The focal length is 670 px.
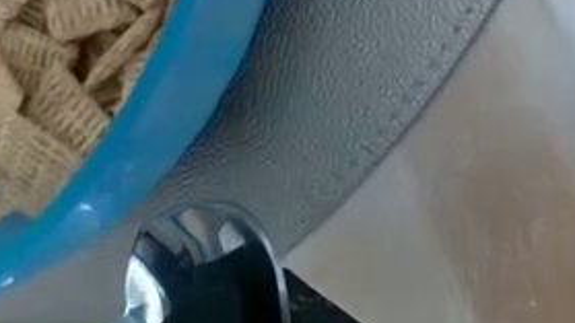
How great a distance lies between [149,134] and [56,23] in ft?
0.19

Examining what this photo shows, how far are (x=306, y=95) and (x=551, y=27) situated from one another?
0.05m

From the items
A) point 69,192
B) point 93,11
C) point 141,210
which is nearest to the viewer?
point 69,192

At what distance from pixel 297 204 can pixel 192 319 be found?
0.246 feet

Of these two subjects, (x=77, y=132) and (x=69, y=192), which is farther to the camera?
(x=77, y=132)

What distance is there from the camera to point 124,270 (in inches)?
6.39

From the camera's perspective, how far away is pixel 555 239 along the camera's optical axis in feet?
0.47

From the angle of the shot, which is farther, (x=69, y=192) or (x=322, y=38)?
(x=322, y=38)

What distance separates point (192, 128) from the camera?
0.12 meters

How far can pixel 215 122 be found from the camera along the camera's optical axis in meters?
0.16

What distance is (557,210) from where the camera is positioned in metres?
0.14

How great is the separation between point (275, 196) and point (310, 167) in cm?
1.1

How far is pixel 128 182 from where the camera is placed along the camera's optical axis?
107mm

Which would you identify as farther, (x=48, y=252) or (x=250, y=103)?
(x=250, y=103)

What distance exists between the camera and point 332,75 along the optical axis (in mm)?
154

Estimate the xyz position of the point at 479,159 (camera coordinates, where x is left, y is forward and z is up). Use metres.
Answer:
(-0.039, 0.146, 0.000)

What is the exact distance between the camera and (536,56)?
14.5 cm

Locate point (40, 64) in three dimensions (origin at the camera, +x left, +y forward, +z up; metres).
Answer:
(0.057, 0.148, 0.022)

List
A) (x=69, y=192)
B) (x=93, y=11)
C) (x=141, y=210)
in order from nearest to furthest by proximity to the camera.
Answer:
(x=69, y=192)
(x=93, y=11)
(x=141, y=210)

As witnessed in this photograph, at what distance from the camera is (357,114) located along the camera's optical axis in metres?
0.15

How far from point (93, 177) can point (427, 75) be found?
0.08 metres

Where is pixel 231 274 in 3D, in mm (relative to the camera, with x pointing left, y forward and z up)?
(8, 98, -17)

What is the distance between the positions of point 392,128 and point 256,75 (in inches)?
1.33
